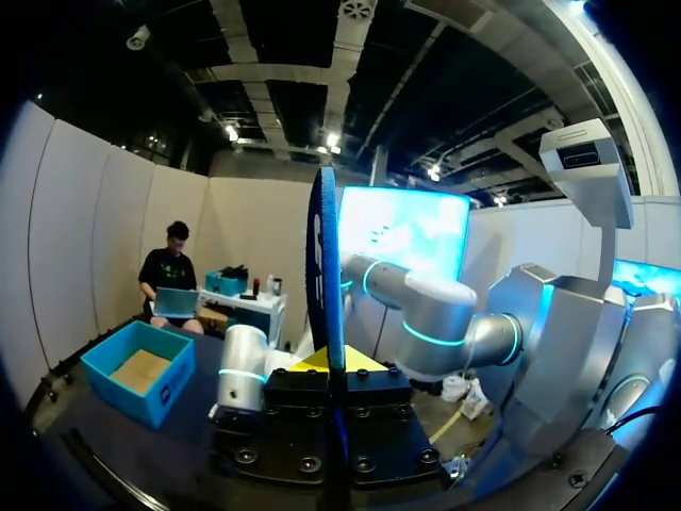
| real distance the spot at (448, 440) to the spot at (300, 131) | 19.7 ft |
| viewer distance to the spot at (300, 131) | 15.5 ft |
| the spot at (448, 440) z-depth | 4.0 ft |
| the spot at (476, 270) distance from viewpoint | 8.0 ft |
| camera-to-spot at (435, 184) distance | 18.2 ft |
